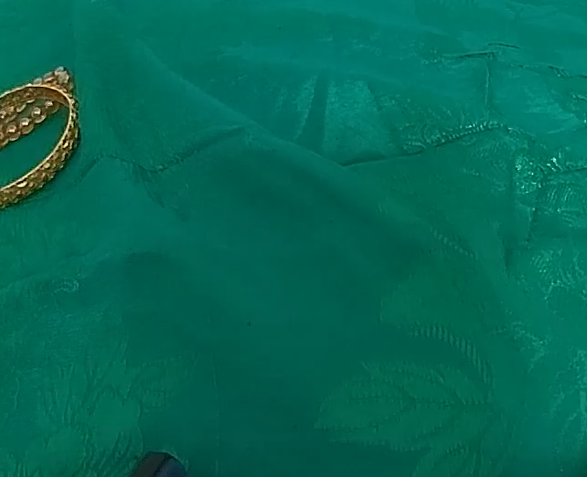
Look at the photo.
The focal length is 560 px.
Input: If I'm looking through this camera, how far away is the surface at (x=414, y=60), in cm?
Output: approximately 22.6 cm
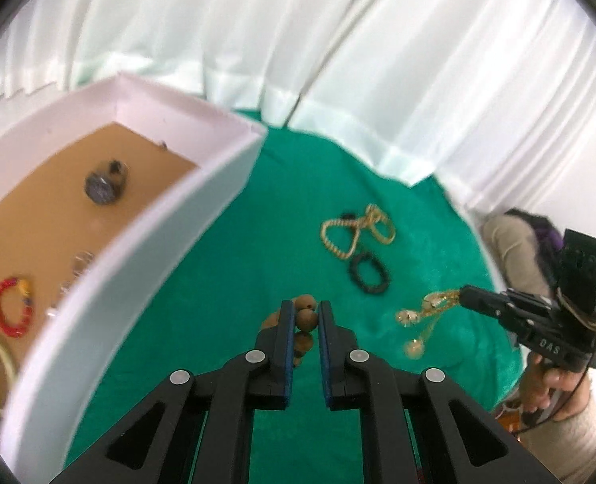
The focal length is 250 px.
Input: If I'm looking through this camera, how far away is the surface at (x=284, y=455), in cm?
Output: approximately 18.5 cm
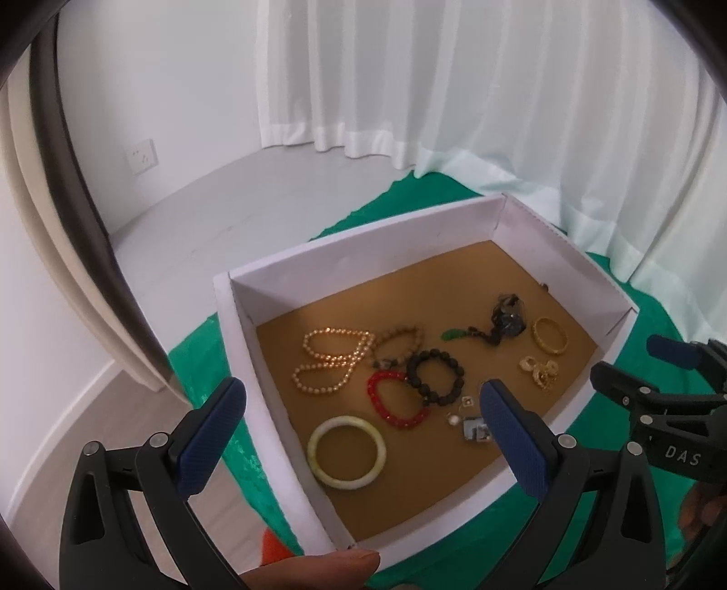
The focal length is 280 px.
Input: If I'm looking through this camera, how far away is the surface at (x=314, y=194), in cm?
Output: approximately 62.2 cm
